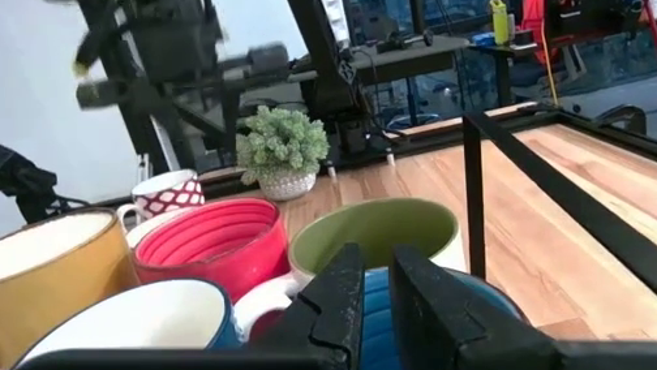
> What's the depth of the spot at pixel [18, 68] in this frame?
About 2686 millimetres.
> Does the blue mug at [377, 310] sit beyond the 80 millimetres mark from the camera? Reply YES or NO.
YES.
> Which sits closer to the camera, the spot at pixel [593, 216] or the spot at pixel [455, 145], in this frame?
The spot at pixel [593, 216].
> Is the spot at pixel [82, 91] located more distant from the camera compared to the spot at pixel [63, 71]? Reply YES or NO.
NO.
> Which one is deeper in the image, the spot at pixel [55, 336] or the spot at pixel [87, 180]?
The spot at pixel [87, 180].
